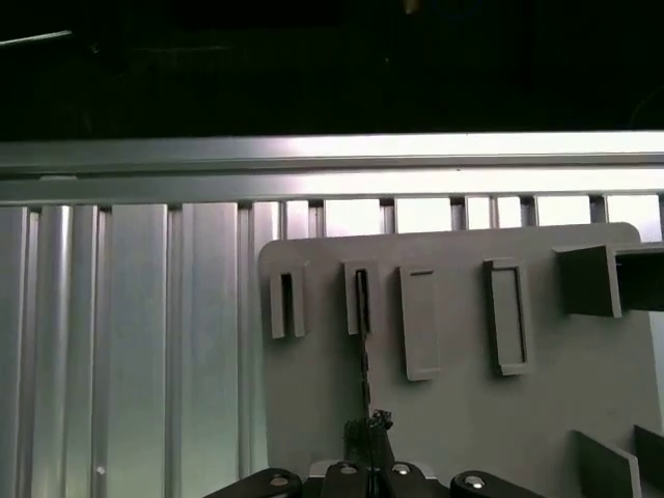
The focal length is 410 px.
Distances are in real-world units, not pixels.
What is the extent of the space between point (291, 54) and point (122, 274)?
958 millimetres

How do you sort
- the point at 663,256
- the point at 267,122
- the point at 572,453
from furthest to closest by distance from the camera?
1. the point at 267,122
2. the point at 572,453
3. the point at 663,256

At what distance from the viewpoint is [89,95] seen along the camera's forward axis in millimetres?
1011

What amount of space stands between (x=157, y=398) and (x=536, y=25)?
1239 millimetres

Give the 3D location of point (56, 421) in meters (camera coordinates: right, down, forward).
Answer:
(-0.147, 0.089, 0.217)

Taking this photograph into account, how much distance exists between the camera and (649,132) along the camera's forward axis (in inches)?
9.10

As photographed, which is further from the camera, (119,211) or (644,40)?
(644,40)

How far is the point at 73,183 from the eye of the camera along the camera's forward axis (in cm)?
22.5

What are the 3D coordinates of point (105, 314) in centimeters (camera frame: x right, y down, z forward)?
(-12.2, 3.3, 22.1)

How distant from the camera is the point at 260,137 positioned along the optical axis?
0.747 feet

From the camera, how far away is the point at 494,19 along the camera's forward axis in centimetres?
105.0

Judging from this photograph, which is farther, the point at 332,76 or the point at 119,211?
the point at 332,76

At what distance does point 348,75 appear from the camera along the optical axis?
40.59 inches

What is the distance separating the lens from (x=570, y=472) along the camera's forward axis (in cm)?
21.3

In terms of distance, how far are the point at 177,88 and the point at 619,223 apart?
3.401 feet

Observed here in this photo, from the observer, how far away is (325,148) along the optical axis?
0.745 feet

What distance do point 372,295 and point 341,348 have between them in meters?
0.038

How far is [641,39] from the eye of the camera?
1.055 meters

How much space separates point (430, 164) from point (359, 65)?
35.81 inches

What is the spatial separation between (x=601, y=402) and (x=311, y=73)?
0.991m

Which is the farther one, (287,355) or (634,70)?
(634,70)

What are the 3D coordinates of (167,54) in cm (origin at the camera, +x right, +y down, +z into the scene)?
(-40.8, -50.2, 102.1)

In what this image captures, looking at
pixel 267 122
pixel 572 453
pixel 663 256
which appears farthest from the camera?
pixel 267 122
